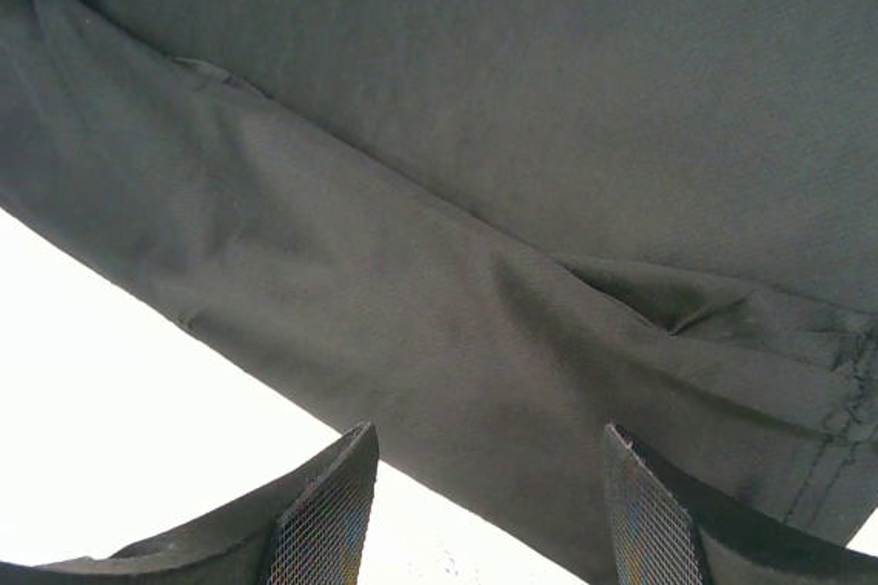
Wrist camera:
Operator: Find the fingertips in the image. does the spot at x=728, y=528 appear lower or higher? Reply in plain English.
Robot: In the image, the spot at x=728, y=528 appears lower than the fingertips.
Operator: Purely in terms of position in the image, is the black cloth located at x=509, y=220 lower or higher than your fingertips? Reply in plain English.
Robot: The black cloth located at x=509, y=220 is higher in the image.
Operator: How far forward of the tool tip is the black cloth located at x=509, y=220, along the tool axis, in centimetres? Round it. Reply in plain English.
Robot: For the fingertips to be even with the black cloth located at x=509, y=220, the arm must advance 8 cm.
